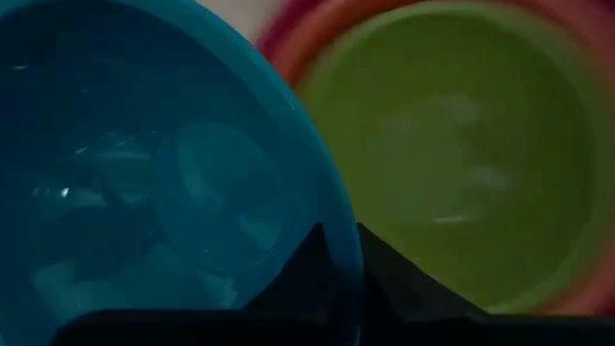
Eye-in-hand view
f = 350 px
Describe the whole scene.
A glossy blue bowl fills the left side of the photo, and a blurry green bowl with orange and red edges around it is on the right. Dark gripper parts show along the bottom, and a small patch of pale surface is visible at the top.

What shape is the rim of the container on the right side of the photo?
Its rim is round.

Could you estimate how far the spot at pixel (182, 236) is from the camera in centimeters?
Relative to the camera, the spot at pixel (182, 236) sits at a depth of 14.1 cm.

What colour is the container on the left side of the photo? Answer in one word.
Blue

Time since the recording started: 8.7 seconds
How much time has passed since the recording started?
8.7 seconds have passed since the recording started.

How far away from the viewer does the spot at pixel (370, 242) sit in centimeters?
The distance between the lens and the spot at pixel (370, 242) is 9.0 cm.

